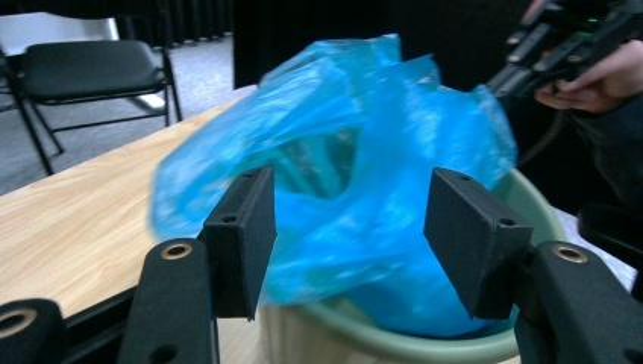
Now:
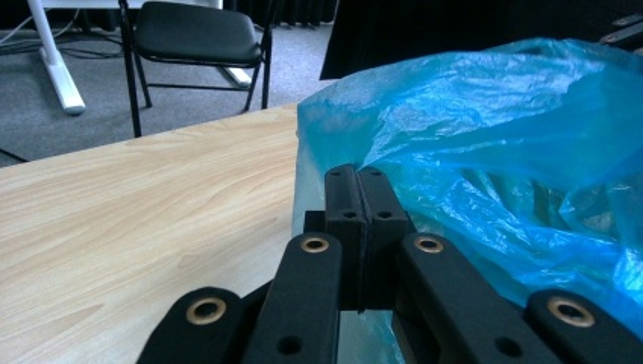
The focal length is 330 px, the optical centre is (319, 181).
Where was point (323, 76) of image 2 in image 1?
[237, 85]
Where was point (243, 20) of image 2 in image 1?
[139, 47]
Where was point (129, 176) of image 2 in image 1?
[39, 215]
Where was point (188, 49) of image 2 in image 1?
[86, 86]
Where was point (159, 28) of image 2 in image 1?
[50, 71]
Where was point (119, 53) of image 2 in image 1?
[12, 105]
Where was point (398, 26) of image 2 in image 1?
[293, 26]
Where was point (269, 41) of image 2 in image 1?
[168, 64]
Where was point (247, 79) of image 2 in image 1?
[162, 103]
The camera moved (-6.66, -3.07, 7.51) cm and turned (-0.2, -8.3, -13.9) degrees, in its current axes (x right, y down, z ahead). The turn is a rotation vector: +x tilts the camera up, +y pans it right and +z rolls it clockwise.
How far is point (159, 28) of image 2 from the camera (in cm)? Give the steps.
Same point in image 1: (50, 71)
Lens distortion: small
Without the rotation = (50, 71) rotated by (0.2, 8.3, 13.9) degrees = (151, 29)
Disparity in x = 151 - 159 = -8 px, too small to triangulate
Estimated depth ~ 100.8 cm
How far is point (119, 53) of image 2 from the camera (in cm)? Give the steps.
Same point in image 1: (12, 105)
Lens distortion: small
Without the rotation = (12, 105) rotated by (0.2, 8.3, 13.9) degrees = (114, 53)
Disparity in x = 114 - 119 = -5 px, too small to triangulate
Estimated depth ~ 165.1 cm
